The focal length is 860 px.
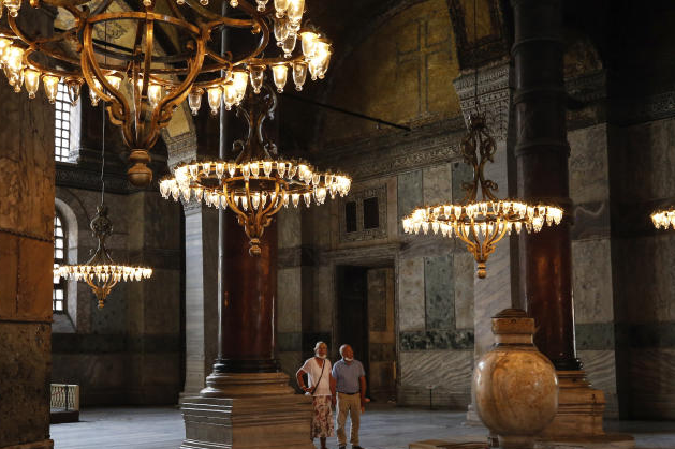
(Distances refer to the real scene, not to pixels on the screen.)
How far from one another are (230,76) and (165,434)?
25.7ft

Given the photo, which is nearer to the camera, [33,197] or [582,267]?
[33,197]

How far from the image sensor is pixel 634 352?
47.8 ft

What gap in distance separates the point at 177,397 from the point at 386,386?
4.96m

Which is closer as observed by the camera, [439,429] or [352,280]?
[439,429]

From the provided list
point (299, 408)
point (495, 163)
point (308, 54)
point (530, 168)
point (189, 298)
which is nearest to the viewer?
point (308, 54)

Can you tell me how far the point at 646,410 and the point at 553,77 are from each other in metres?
6.54

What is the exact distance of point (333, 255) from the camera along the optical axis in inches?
772

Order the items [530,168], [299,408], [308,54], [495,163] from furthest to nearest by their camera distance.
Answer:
[495,163], [530,168], [299,408], [308,54]

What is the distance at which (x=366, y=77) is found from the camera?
19.5 m

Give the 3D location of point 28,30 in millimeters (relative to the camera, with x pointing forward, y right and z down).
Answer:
(6677, -2353, -1476)

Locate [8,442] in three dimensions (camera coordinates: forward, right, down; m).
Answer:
(6.00, -2.30, 1.52)

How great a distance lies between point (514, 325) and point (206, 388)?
324cm

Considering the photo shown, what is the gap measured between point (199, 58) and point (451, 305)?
1251 centimetres

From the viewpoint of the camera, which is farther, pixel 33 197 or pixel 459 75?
pixel 459 75

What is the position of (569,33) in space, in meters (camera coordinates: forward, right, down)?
(15.34, 4.11, -3.38)

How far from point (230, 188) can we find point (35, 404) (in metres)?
3.33

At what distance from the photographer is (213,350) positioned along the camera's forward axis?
56.0 feet

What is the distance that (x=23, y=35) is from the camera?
5.41m

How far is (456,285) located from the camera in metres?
17.0

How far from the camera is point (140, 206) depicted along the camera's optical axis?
2038 centimetres

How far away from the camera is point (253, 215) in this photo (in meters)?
8.93

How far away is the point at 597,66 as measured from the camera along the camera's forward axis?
1523 centimetres
